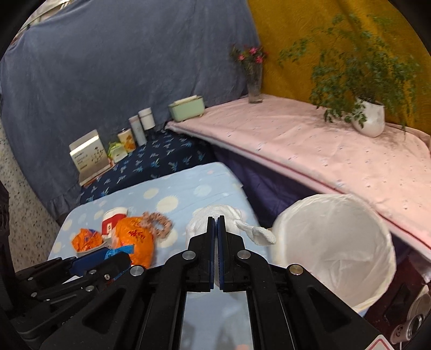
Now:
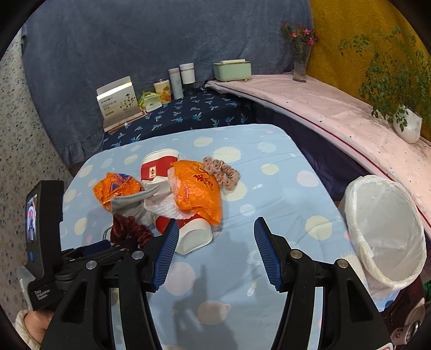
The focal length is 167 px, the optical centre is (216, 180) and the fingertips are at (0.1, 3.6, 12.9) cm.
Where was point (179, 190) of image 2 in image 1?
[117, 245]
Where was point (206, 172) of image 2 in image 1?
[141, 226]
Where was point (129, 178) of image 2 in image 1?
[95, 233]
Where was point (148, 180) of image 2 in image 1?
[106, 235]
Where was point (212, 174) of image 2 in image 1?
[146, 228]
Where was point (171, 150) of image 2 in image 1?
[121, 208]
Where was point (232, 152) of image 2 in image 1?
[172, 201]
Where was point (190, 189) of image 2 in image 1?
[125, 244]
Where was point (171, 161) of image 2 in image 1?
[120, 219]
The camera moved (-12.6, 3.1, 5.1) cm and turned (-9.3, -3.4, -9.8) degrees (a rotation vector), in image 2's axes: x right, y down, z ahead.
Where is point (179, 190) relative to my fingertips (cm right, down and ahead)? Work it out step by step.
Match in image 1: (117, 245)
Lens distortion: too large to triangulate
Estimated depth ≈ 21.6 cm
Right of the camera = (x − centre x) × depth / focal length = (179 − 216) × 21.6 / 167 = -4.8 cm
Down from the camera = (y − centre y) × depth / focal length = (190 − 180) × 21.6 / 167 = 1.3 cm
From the fingertips = (right, down, depth) − fingertips = (-4.8, 1.3, 21.6) − (0.1, 3.6, 12.9) = (-4.9, -2.3, 8.7) cm
Between the fingers? no
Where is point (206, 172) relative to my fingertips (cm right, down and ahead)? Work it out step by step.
Match in image 1: (141, 226)
Lens distortion: too large to triangulate
Estimated depth ≈ 27.3 cm
Right of the camera = (x − centre x) × depth / focal length = (206 − 216) × 27.3 / 167 = -1.6 cm
Down from the camera = (y − centre y) × depth / focal length = (172 − 180) × 27.3 / 167 = -1.3 cm
From the fingertips = (right, down, depth) − fingertips = (-1.6, -1.3, 27.3) − (0.1, 3.6, 12.9) = (-1.7, -4.9, 14.4) cm
Between the fingers? no
